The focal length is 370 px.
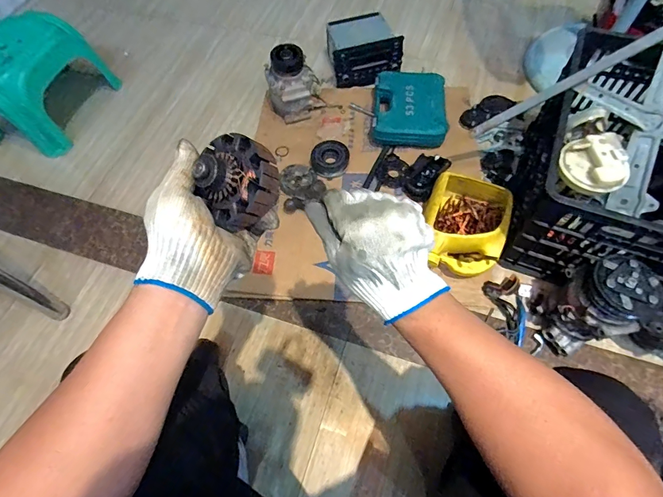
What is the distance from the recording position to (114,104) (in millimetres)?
1246

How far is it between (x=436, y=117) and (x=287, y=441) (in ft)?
2.932

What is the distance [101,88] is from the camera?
1282mm

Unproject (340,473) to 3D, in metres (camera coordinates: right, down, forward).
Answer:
(0.017, 0.431, 0.713)

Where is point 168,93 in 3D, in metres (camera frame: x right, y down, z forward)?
(-0.554, -0.526, 1.269)

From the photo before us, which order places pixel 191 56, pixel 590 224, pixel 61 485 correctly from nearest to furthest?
pixel 61 485 → pixel 590 224 → pixel 191 56

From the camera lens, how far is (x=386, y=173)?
1020 millimetres

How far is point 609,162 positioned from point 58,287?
1.238 m

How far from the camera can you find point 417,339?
0.312 m

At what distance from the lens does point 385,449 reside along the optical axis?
0.729 m

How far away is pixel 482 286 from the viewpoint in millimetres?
863

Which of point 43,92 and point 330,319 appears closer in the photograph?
point 330,319

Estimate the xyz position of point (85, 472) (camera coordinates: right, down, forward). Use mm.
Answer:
(-172, 157, 261)

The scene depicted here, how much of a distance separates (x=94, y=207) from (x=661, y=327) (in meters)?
1.368

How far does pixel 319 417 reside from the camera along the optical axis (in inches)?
29.95

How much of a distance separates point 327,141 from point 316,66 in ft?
1.371

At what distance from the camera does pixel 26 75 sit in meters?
1.021

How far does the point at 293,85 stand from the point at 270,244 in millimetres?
471

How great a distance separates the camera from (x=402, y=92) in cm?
107.5

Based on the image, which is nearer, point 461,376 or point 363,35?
point 461,376

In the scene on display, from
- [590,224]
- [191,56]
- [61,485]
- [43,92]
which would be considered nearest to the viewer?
[61,485]

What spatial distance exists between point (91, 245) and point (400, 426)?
0.873 m

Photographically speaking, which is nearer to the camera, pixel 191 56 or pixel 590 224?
pixel 590 224
